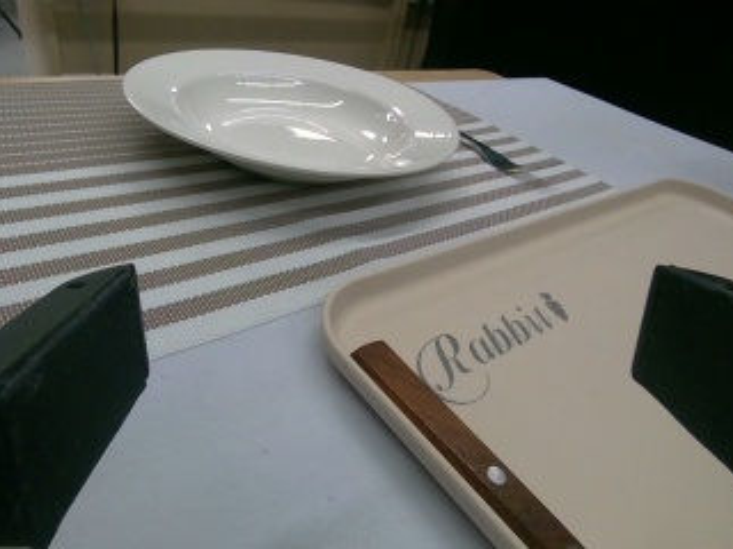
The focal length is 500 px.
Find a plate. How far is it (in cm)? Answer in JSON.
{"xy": [305, 120], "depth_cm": 37.1}
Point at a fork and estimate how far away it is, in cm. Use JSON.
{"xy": [493, 156], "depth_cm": 40.0}
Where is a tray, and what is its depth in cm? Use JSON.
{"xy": [544, 284], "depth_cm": 25.7}
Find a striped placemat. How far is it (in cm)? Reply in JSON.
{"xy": [24, 188], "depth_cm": 24.6}
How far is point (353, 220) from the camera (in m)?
0.278
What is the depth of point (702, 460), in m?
0.182
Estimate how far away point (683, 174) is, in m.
0.455
